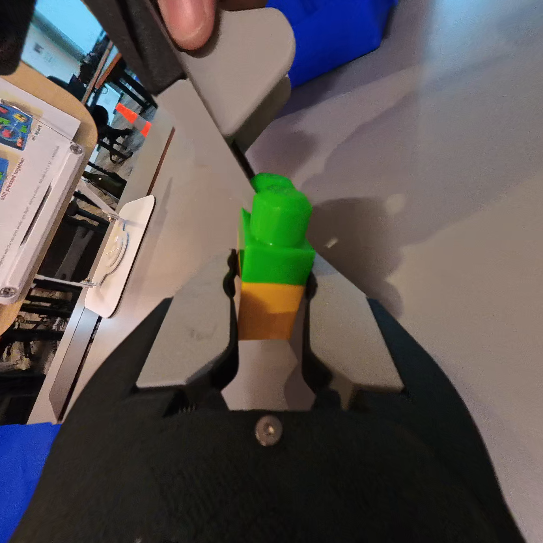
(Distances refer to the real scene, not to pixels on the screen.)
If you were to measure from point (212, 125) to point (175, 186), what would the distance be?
0.318 m

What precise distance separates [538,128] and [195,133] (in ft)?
0.567

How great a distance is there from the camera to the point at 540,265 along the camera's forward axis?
0.340ft

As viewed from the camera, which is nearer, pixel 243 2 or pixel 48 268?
pixel 243 2

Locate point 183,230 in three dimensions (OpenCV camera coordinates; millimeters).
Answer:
(-120, -57, 312)

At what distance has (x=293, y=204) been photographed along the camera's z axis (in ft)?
0.303

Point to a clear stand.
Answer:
(38,188)

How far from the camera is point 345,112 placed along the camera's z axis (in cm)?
20.2

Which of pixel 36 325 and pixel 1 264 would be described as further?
pixel 36 325

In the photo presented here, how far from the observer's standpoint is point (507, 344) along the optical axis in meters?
0.102

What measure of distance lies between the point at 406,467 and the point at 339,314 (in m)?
0.046

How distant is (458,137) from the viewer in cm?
14.0

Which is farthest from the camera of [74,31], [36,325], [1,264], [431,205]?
[74,31]

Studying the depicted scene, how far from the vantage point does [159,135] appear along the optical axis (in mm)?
510

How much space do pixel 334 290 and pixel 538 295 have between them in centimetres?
9.2

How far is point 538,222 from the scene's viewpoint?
0.108 metres

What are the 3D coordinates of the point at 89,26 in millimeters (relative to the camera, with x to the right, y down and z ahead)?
(-3252, -4377, 4065)

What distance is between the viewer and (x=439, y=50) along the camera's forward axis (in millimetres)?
165
